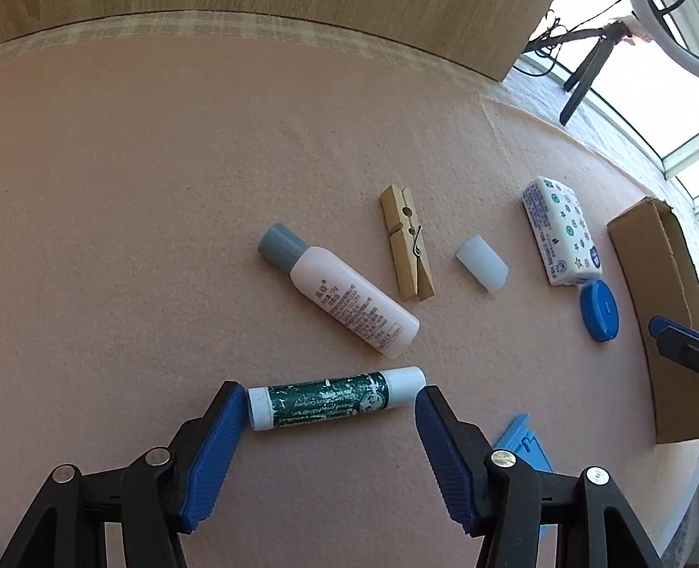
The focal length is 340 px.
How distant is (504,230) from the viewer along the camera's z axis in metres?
0.210

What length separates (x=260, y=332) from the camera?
132 millimetres

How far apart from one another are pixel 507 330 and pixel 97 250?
0.210 meters

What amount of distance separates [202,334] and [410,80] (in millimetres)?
243

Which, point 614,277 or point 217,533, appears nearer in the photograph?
point 217,533

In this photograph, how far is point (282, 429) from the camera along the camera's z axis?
0.121 m

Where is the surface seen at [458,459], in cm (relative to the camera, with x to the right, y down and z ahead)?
(2.9, 4.5, 7.7)

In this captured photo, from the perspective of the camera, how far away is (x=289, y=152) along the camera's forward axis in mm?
168

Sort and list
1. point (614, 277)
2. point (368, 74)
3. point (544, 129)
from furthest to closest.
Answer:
point (544, 129) → point (614, 277) → point (368, 74)

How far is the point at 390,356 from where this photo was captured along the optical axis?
0.449 feet

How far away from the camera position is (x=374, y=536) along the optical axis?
11.6cm

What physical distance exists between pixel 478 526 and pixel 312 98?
22.1cm

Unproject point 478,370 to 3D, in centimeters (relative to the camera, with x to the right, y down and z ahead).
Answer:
(6.7, 4.4, 16.4)

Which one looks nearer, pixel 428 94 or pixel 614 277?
pixel 428 94

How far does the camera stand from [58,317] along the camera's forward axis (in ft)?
0.330

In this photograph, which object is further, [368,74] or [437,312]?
[368,74]

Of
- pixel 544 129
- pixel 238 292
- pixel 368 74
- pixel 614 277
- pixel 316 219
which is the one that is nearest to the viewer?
pixel 238 292

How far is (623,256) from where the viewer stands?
0.275m

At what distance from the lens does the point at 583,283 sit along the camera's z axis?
0.709 feet

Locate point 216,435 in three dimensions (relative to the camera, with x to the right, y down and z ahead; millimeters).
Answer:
(-36, 41, 83)

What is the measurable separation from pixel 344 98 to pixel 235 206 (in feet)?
0.370

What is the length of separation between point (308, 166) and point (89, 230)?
0.366 feet

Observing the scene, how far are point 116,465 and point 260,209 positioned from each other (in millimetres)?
125
